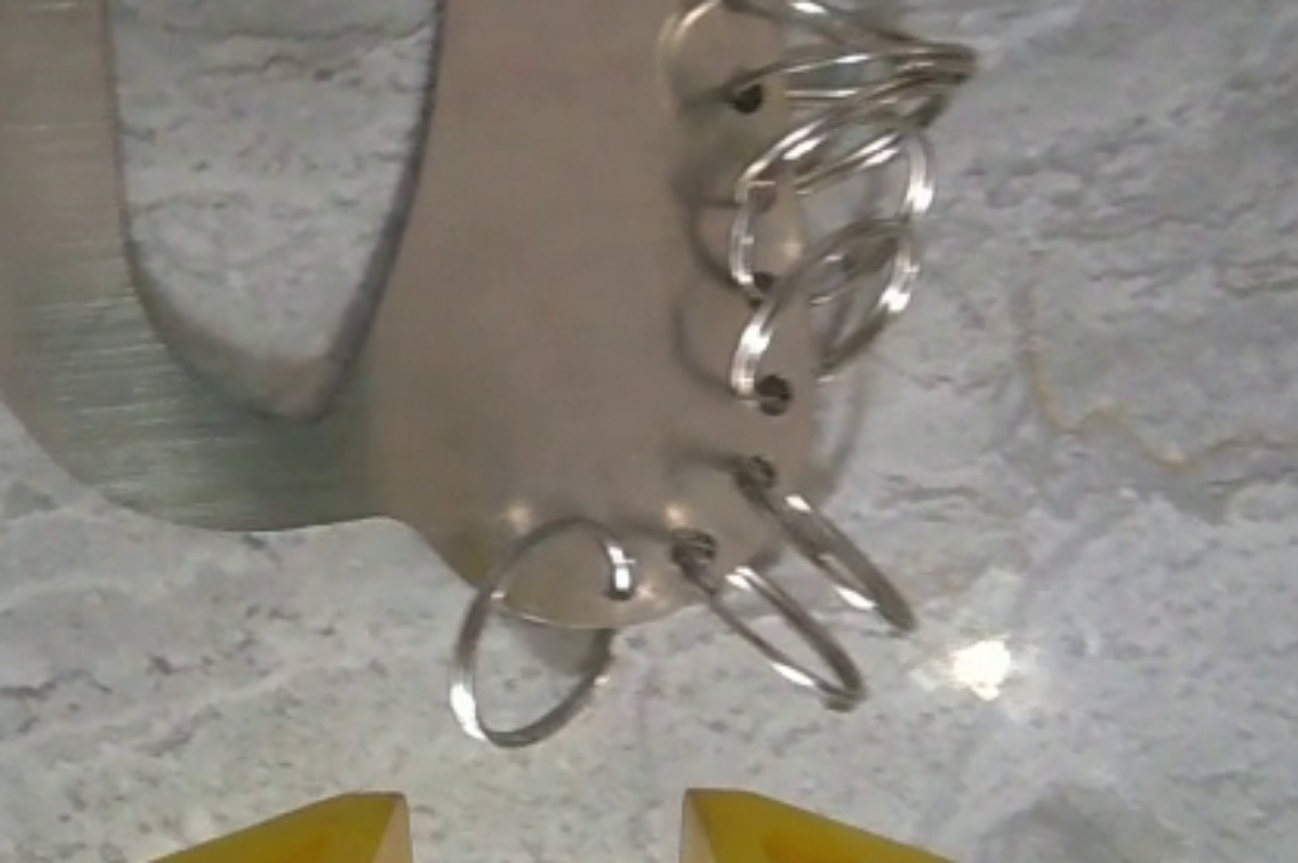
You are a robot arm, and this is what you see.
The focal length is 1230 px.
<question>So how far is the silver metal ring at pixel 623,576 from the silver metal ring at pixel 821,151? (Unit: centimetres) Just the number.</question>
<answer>4.8</answer>
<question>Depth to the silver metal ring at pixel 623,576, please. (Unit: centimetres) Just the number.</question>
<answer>12.4</answer>
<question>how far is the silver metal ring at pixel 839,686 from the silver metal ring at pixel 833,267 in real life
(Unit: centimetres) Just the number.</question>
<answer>4.5</answer>
